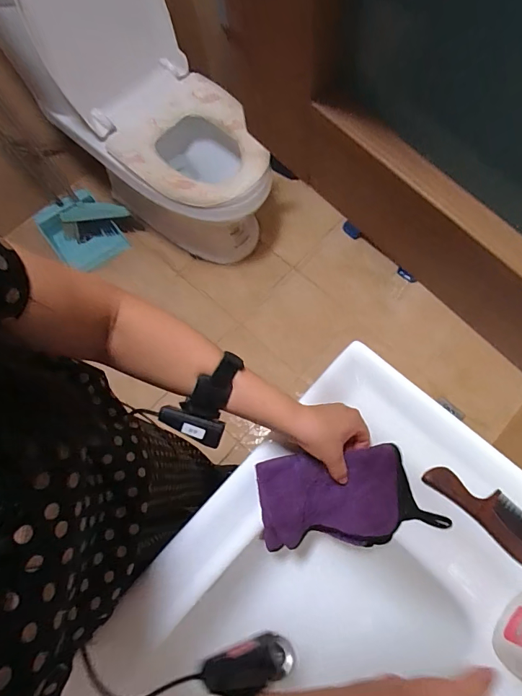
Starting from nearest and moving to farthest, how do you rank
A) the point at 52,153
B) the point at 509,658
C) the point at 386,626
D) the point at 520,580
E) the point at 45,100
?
the point at 509,658 → the point at 520,580 → the point at 386,626 → the point at 45,100 → the point at 52,153

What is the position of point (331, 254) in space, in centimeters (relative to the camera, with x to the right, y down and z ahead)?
(28.0, -34.7, 153.1)

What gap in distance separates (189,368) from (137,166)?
0.985 metres

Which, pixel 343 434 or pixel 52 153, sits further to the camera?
pixel 52 153

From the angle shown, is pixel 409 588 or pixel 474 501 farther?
pixel 409 588

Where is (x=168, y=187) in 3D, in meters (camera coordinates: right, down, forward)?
(-0.241, -0.438, 1.189)

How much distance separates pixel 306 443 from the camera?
0.429m

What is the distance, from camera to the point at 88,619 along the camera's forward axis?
1.240 ft

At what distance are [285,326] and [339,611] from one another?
109.4 cm

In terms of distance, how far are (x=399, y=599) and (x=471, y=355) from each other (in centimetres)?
93.6

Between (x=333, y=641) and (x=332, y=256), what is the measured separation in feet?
4.134

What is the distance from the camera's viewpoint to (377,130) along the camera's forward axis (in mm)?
190

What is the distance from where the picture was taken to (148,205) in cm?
155.7

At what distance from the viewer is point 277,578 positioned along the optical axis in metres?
0.598

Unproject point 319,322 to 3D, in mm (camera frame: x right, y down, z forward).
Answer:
(234, -91, 1526)

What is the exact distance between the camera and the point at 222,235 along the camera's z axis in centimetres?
152.1

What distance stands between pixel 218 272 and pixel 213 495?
1179mm

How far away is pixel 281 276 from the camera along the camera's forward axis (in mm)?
1563

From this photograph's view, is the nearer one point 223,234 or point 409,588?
point 409,588

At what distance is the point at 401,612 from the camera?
523 mm

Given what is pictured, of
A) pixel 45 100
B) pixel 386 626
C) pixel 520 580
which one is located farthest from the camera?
pixel 45 100

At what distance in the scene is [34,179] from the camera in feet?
4.961

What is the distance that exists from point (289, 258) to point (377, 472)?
1189 millimetres
